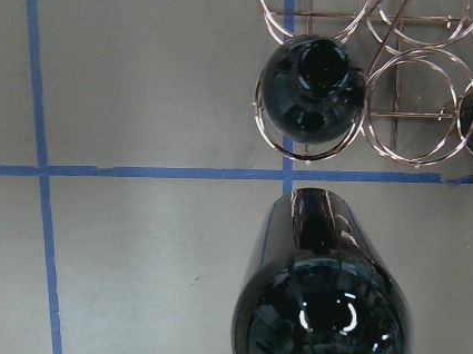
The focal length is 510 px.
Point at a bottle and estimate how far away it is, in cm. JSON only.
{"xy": [312, 85], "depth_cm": 25.4}
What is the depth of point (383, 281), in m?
0.191
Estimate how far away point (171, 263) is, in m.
0.535
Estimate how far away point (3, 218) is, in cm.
52.4
